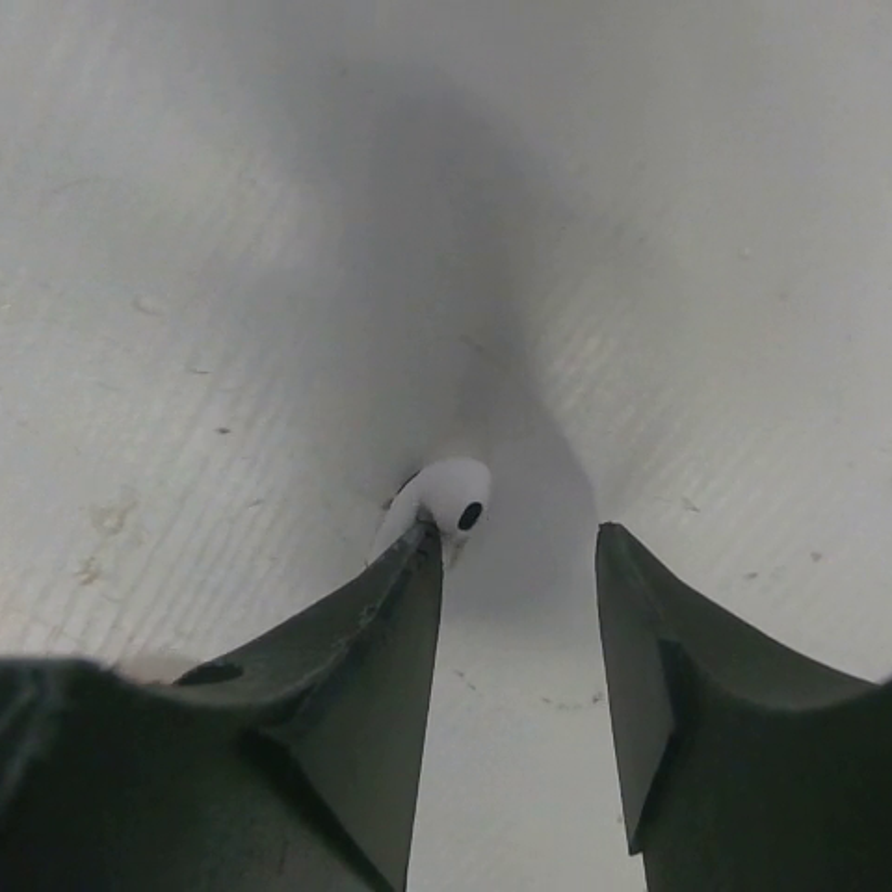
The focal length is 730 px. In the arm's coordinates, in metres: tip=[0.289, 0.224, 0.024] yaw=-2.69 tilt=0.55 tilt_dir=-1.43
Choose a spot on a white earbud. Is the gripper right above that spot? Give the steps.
White earbud: at (446, 493)
Where the gripper would land: (515, 524)
Offset right in the image ≈ -0.014 m
Offset up in the image ≈ 0.010 m
Image right, in the arm's axes = (cos(yaw), sin(yaw)) = (cos(-2.69), sin(-2.69)) = (-0.900, -0.436)
Image up, in the arm's axes = (-sin(yaw), cos(yaw)) = (0.436, -0.900)
Move = offset right * image right + offset up * image up = -0.014 * (-0.900, -0.436) + 0.010 * (0.436, -0.900) = (0.017, -0.003) m
Goal = tip + move = (0.289, 0.224) + (0.017, -0.003) = (0.306, 0.221) m
Distance to move = sqrt(0.017^2 + (-0.003)^2) = 0.017 m
Lined up (within 0.02 m)? 0.017 < 0.02, so yes
